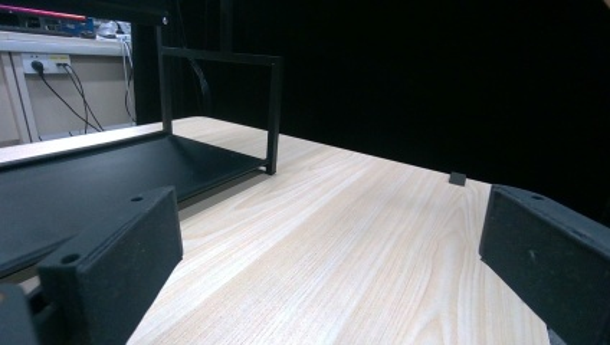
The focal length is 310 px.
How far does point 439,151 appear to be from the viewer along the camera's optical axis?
1.009 meters

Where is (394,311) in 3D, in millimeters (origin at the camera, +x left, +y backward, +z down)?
(-56, -193, 86)

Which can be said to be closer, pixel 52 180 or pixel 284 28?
pixel 52 180

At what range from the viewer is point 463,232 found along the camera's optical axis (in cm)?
29.0

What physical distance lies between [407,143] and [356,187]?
0.759 m

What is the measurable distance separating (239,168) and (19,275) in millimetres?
198

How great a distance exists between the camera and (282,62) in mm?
326

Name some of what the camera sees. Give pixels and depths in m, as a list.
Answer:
- small dark block (456, 177): 0.417 m

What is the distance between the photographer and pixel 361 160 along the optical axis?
458mm

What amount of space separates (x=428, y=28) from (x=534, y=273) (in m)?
1.051

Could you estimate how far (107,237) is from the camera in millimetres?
64

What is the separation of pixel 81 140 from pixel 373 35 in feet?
2.999

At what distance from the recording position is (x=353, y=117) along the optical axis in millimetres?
1141

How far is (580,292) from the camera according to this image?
65 millimetres

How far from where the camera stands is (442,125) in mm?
989

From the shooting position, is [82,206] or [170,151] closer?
[82,206]

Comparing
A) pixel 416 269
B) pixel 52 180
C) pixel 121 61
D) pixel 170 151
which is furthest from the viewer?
pixel 121 61

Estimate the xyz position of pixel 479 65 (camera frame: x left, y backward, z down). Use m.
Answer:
(-0.510, -0.906, -0.314)
